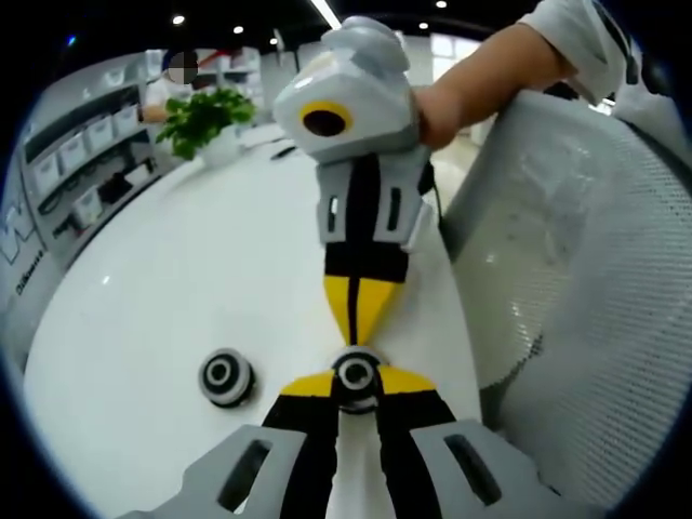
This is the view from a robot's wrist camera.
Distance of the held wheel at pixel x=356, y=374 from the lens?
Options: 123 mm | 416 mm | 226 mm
123 mm

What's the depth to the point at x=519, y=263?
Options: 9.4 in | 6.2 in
6.2 in

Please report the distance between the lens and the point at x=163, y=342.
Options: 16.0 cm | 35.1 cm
16.0 cm

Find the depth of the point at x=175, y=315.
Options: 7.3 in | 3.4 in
7.3 in

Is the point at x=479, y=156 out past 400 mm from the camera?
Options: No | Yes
No

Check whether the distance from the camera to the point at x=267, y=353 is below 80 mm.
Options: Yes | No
No

